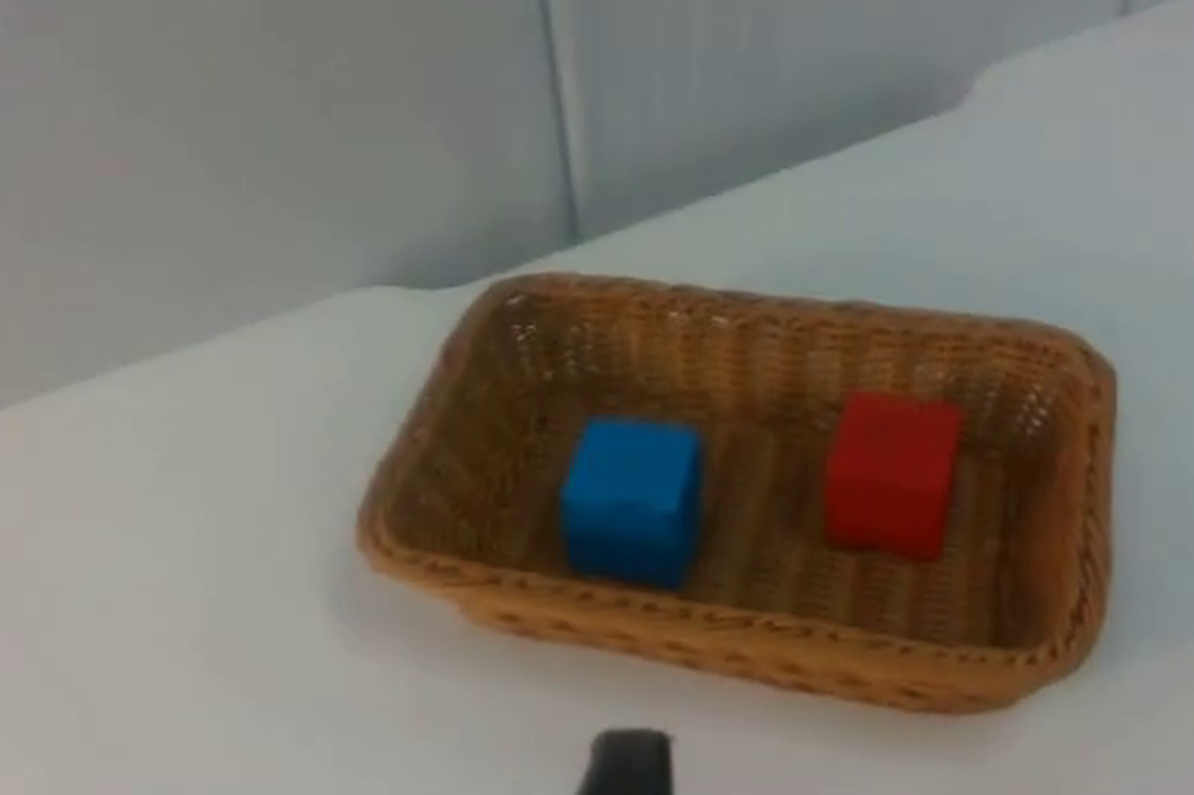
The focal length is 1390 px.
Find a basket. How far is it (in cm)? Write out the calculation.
Location: (743, 654)
Edges: (389, 449), (1111, 532)
Size in the image = √((1111 - 389)² + (532 - 449)²) = 727 px
Physical size ≈ 29.4 cm
Distance from the camera = focal length × physical size / size in the image = 1390 × 29.4 / 727 = 56.2 cm
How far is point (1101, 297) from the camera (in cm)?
73.0
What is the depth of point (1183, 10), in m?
0.925
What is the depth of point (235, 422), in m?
0.713
